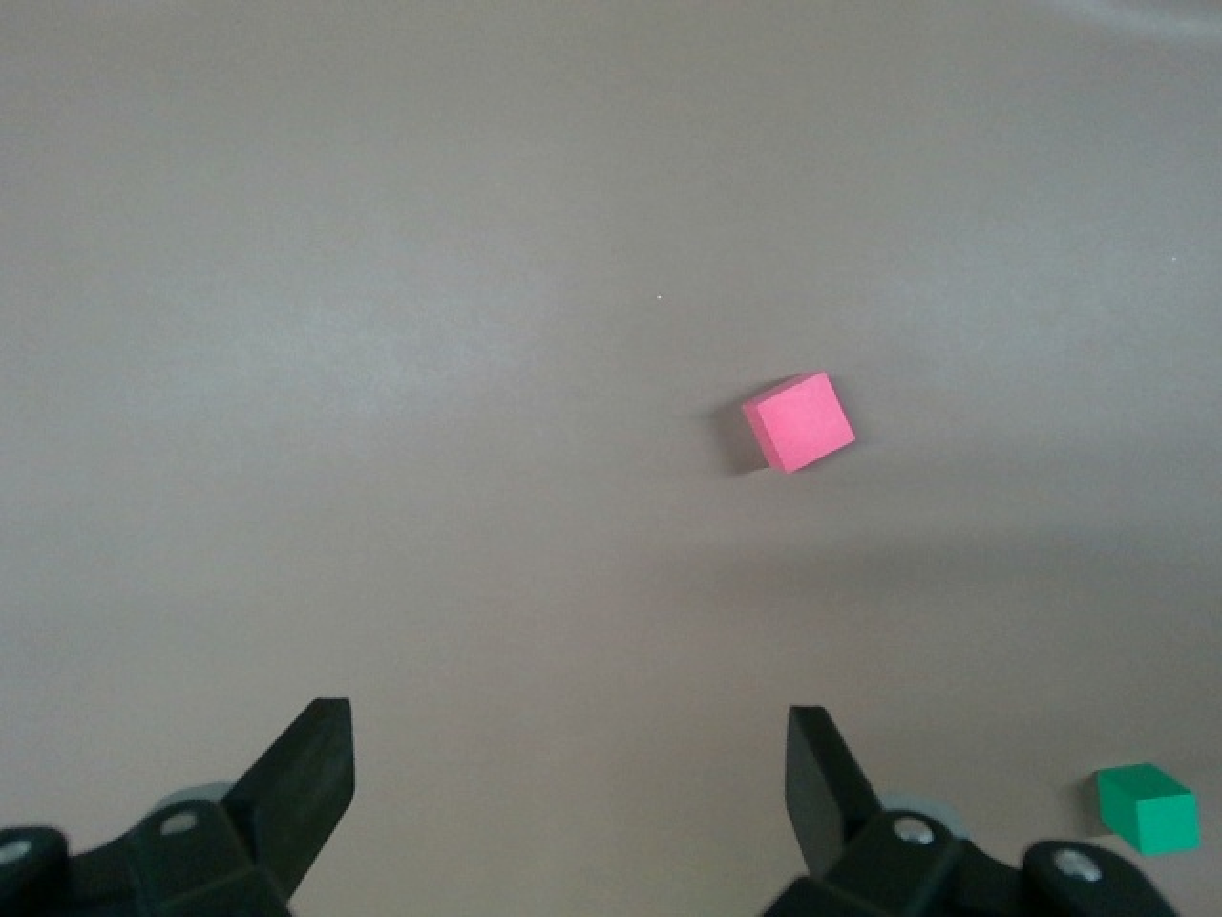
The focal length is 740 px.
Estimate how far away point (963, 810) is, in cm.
66.3
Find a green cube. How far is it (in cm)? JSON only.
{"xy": [1148, 809], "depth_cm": 60.7}
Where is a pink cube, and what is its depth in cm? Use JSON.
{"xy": [800, 423], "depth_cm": 56.9}
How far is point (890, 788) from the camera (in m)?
0.66
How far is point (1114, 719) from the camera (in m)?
0.66
